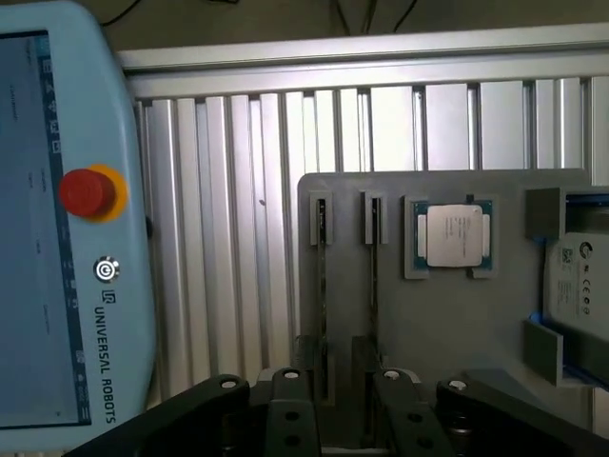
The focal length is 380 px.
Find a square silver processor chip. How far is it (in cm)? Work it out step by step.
Location: (455, 238)
Edges: (451, 204), (455, 266)
Apparent size = sqrt((455 - 451)^2 + (266 - 204)^2) = 62 px
Physical size: about 4.2 cm
Depth = focal length * physical size / apparent size = 380 * 4.2 / 62 = 25.7 cm
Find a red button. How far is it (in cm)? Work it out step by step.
Location: (88, 194)
Edges: (87, 169), (87, 216)
Apparent size = 216 - 169 = 47 px
Physical size: about 2.7 cm
Depth = focal length * physical size / apparent size = 380 * 2.7 / 47 = 21.8 cm
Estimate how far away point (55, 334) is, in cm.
25.0
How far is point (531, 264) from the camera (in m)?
0.266
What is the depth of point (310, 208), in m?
0.251
